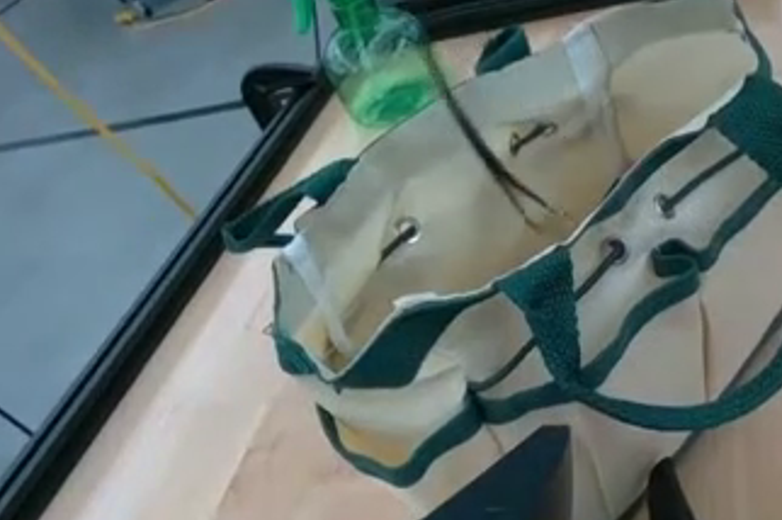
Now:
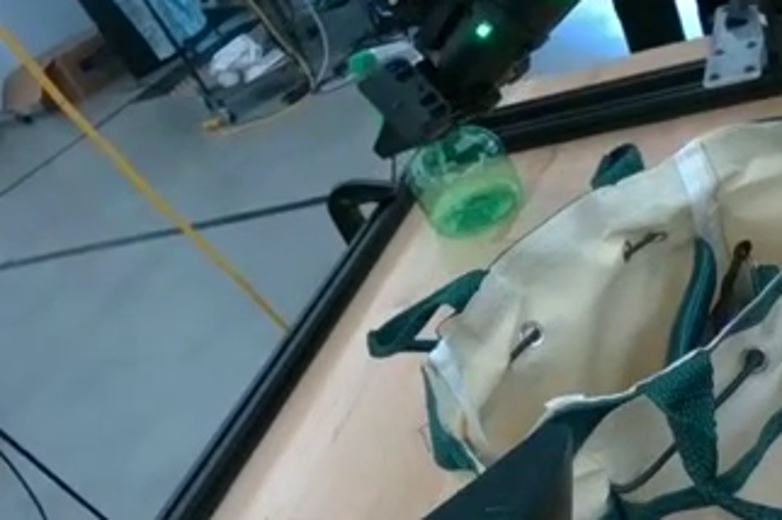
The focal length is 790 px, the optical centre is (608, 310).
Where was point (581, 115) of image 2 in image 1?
[510, 1]
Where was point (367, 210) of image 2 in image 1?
[285, 97]
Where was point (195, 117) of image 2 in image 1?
[106, 10]
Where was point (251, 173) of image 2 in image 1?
[170, 73]
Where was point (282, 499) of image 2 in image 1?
[193, 385]
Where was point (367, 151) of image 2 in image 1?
[294, 41]
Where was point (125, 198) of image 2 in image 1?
[31, 96]
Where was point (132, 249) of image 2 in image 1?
[41, 151]
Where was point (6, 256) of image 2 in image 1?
out of view
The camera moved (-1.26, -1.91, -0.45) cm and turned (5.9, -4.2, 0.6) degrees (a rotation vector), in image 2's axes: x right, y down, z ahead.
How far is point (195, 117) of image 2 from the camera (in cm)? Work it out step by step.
Same point in image 1: (106, 10)
Lens distortion: small
Corrected for the turn = (106, 10) rotated by (-5.9, 4.2, -0.6) degrees = (195, 115)
Parallax in y = 115 - 117 = -2 px, too small to triangulate
Depth ≈ 476.4 cm
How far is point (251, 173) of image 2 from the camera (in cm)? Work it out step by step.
Same point in image 1: (170, 73)
Lens distortion: small
Corrected for the turn = (170, 73) rotated by (-5.9, 4.2, -0.6) degrees = (250, 170)
Parallax in y = 170 - 173 = -3 px, too small to triangulate
Depth ≈ 366.0 cm
